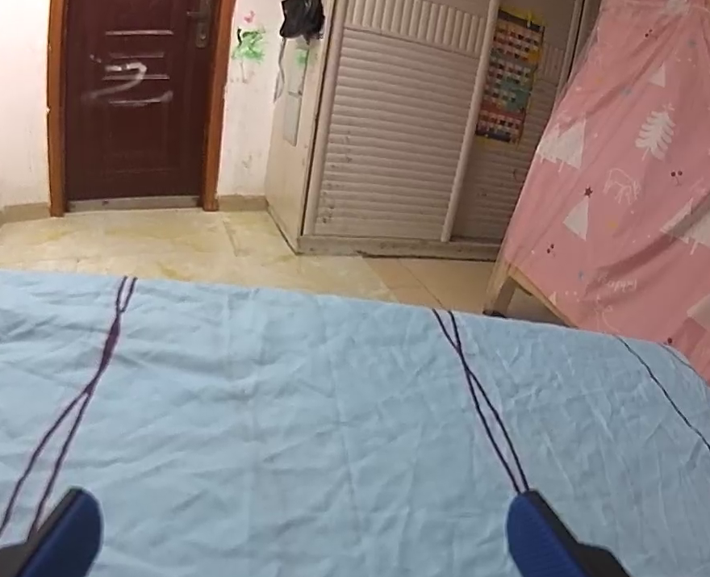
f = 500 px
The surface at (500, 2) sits 202 centimetres from the camera.
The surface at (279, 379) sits 24 centimetres from the camera.
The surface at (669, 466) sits 24 centimetres from the camera.
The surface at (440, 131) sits 221 centimetres from the camera.
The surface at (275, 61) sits 234 centimetres from the camera.
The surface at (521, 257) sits 188 centimetres from the camera.
